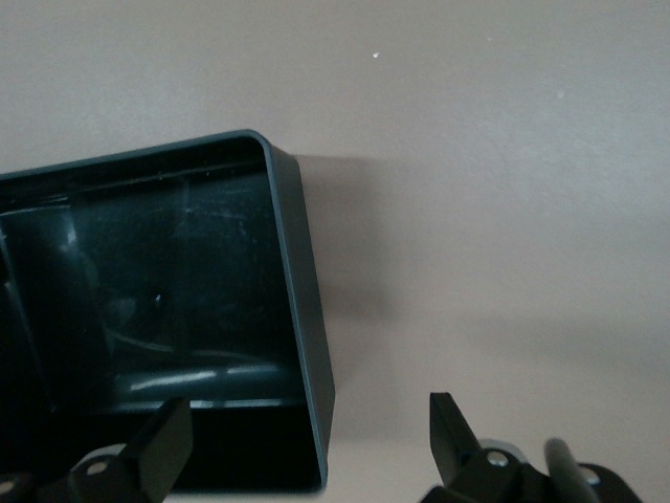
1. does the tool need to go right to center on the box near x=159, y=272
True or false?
false
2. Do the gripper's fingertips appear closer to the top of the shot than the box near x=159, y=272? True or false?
False.
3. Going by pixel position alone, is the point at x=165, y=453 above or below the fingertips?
In the shot, the point at x=165, y=453 is below the fingertips.
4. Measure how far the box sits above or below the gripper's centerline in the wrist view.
Just 0.020m up.
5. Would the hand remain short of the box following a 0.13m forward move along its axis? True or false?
true
